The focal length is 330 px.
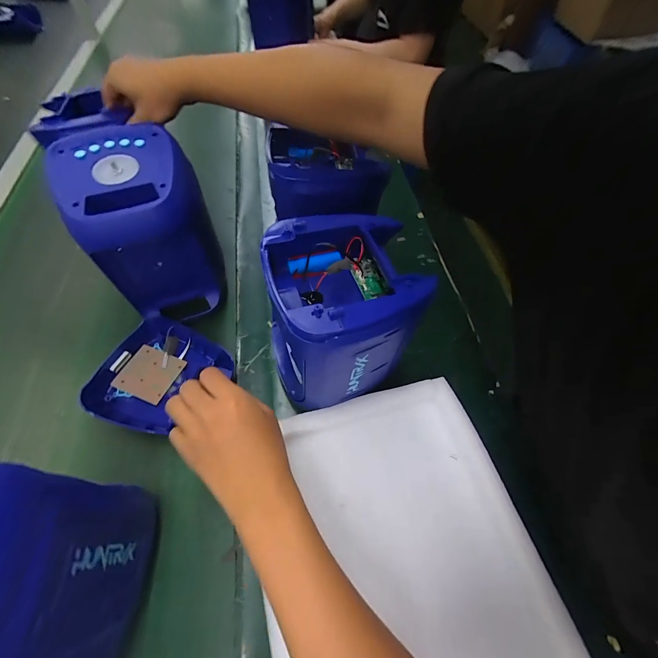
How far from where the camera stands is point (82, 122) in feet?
1.575

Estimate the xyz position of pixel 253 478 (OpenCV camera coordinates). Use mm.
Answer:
(-65, 129, 281)

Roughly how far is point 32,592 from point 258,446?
17.2 centimetres

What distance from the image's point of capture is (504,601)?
35.7cm

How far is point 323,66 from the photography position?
0.319 meters

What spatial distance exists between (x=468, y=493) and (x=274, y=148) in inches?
22.67

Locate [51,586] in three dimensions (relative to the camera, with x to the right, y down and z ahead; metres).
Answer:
(-0.198, 0.184, 0.234)

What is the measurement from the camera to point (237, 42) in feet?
4.609

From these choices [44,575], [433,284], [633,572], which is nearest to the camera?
[44,575]

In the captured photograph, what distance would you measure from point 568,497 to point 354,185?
0.496 m

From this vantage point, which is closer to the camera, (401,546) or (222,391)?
(222,391)

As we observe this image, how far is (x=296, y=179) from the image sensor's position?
0.422 metres

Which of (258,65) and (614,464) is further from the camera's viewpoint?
(614,464)

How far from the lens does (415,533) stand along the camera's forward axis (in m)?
0.396

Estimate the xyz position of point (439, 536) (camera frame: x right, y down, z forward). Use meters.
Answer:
(0.134, 0.250, 0.395)

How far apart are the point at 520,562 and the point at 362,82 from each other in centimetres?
54.1

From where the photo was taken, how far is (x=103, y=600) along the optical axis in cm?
28.7

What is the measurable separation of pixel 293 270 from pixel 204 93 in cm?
25.3

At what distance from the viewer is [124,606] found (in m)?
0.314

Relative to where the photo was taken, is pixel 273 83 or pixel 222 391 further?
pixel 273 83

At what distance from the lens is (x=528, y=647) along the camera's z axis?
33.2 centimetres

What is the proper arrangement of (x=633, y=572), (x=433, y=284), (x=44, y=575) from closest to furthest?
1. (x=44, y=575)
2. (x=433, y=284)
3. (x=633, y=572)

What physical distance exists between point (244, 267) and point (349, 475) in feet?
1.381
